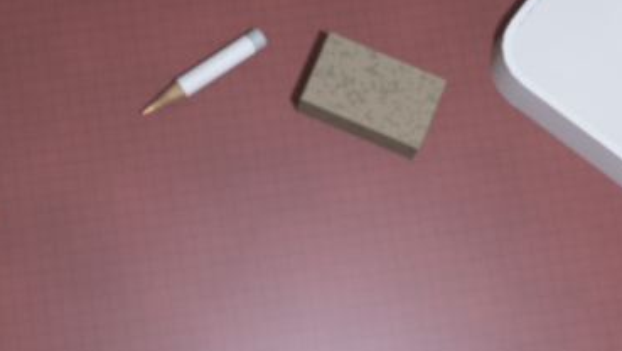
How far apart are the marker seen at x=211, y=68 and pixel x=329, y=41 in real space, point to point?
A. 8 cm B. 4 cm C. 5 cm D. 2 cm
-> A. 8 cm
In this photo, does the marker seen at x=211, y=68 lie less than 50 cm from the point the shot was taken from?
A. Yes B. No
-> B. No
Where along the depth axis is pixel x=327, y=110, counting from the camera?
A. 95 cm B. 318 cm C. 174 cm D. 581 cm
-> A. 95 cm
